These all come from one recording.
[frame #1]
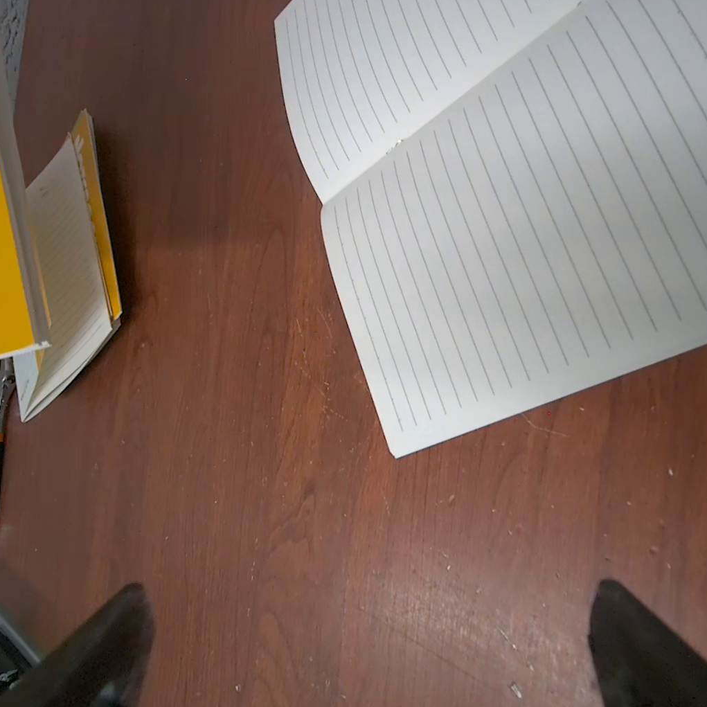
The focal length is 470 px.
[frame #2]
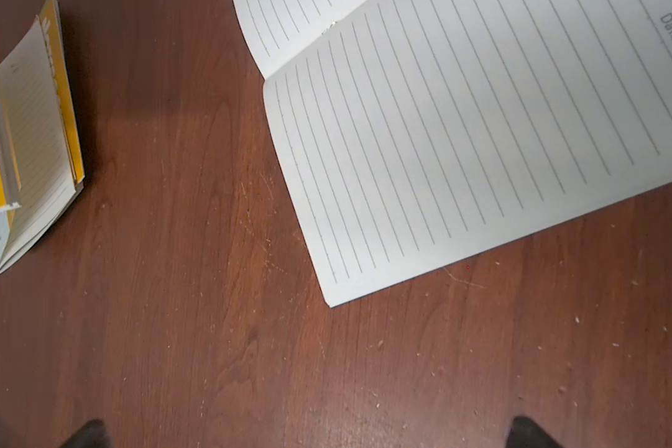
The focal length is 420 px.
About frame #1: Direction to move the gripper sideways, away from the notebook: left.
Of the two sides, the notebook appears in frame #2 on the right.
